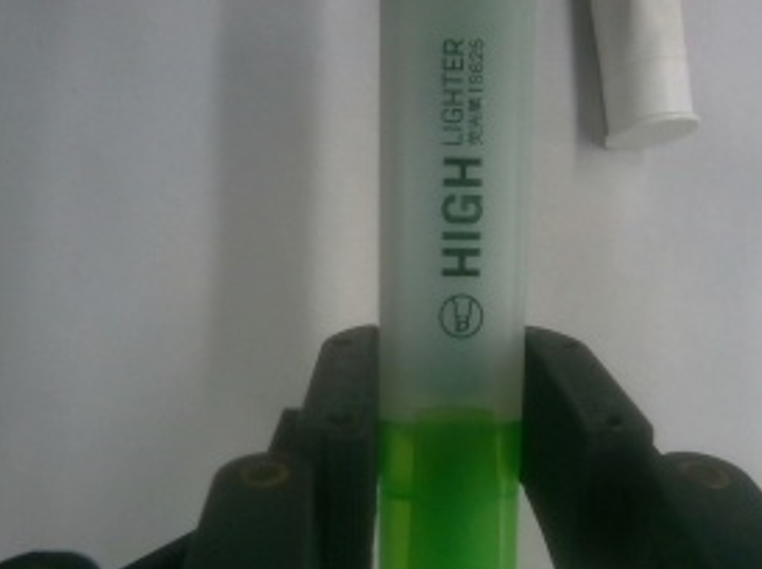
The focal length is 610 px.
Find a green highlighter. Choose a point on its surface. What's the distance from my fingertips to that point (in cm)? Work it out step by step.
Where the fingertips would meet: pixel (443, 370), depth ≈ 11.2 cm
Green highlighter: pixel (456, 43), depth ≈ 7.5 cm
Ahead = object depth - fingertip depth = 7.5 - 11.2 = -3.7 cm
Right of the fingertips ≈ -0.1 cm
Down from the fingertips ≈ -4.3 cm
Distance = √(ahead² + right² + down²) = √((-3.7)² + (-0.1)² + (-4.3)²) = 5.7 cm
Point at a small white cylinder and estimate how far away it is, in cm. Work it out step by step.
Position in the image: (654, 118)
Edges: (602, 75), (685, 66)
Size in the image = √((685 - 602)² + (75 - 66)²) = 83 px
Physical size ≈ 2.3 cm
Depth = focal length × physical size / size in the image = 610 × 2.3 / 83 = 16.9 cm
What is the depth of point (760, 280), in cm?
21.6
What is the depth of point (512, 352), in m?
0.080
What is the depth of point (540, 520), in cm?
8.1
